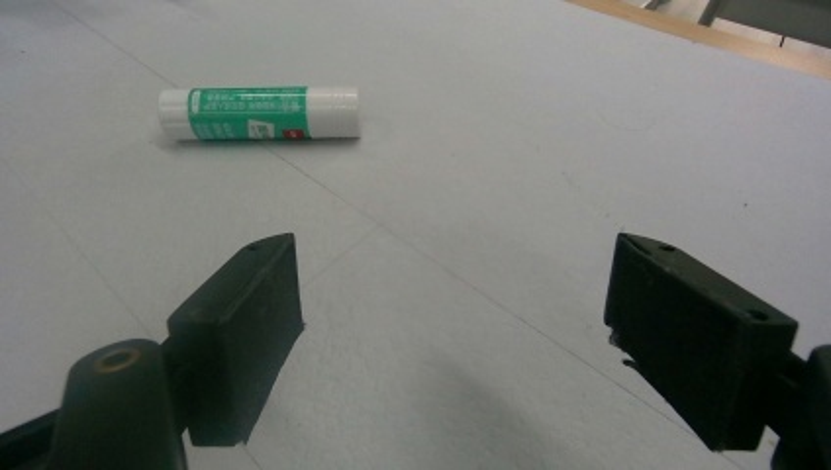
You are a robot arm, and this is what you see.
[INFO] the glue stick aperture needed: 1 inch
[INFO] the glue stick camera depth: 8 inches
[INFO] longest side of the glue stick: 4 inches
